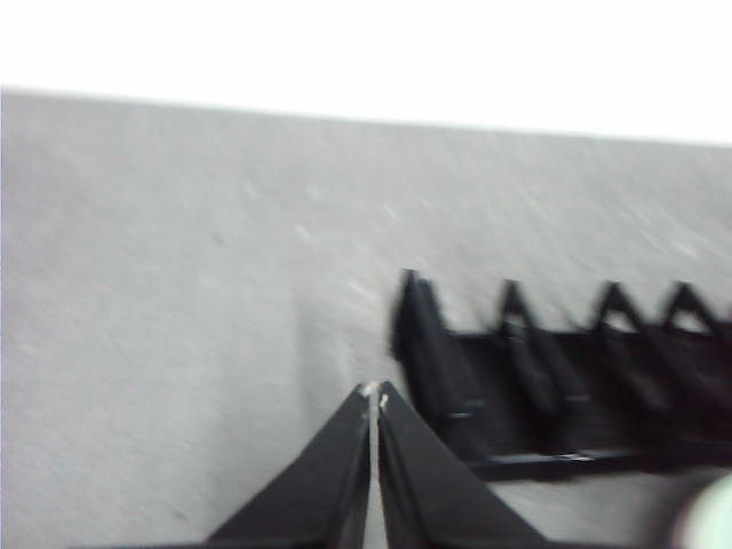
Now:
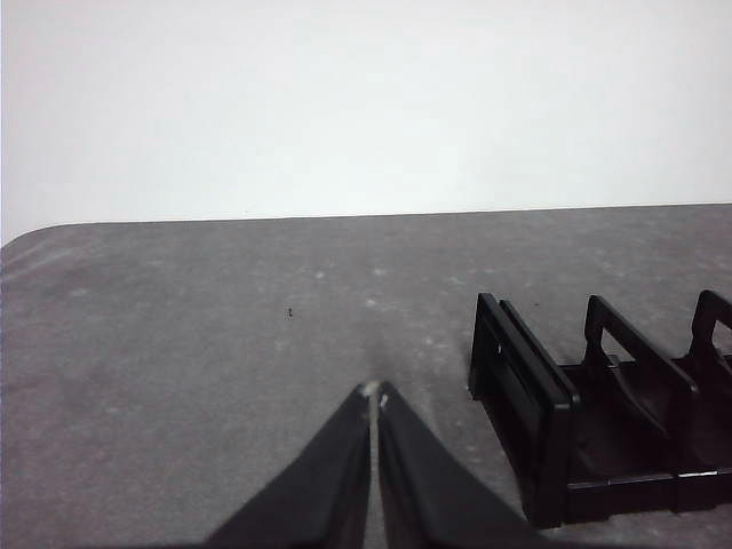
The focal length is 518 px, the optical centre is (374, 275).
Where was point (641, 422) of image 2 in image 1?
[530, 398]
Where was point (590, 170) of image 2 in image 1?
[543, 91]
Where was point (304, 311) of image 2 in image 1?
[233, 237]
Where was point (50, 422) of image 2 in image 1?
out of view
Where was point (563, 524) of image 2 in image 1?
hidden
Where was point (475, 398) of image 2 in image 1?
[396, 359]
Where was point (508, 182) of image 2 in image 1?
[459, 93]
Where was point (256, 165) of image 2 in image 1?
[185, 39]
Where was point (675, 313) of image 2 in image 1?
[585, 270]
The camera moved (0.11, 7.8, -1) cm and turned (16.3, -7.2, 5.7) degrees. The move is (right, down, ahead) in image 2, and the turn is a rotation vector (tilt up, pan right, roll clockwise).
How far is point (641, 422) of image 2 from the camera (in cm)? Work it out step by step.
Same point in image 1: (530, 398)
Lens distortion: small
Corrected for the turn = (530, 398) rotated by (-16.3, 7.2, -5.7) degrees = (650, 558)
Parallax in y = 558 - 422 = 136 px
Pixels from centre = 558 - 275 = 283 px
Depth = (focal length * move down - pixels from centre * move ahead) / parallax = (518 * 7.8 - 283 * (-1)) / 136 = (4040.4 - (-283)) / 136 = 4323.4 / 136 = 31.8 cm
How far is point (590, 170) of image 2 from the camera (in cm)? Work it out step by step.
Same point in image 1: (543, 91)
Lens distortion: small
Corrected for the turn = (543, 91) rotated by (-16.3, 7.2, -5.7) degrees = (593, 222)
Parallax in y = 222 - 170 = 52 px
Pixels from centre = 222 - 275 = -53 px
Depth = (focal length * move down - pixels from centre * move ahead) / parallax = (518 * 7.8 - (-53) * (-1)) / 52 = (4040.4 - 53) / 52 = 3987.4 / 52 = 76.7 cm
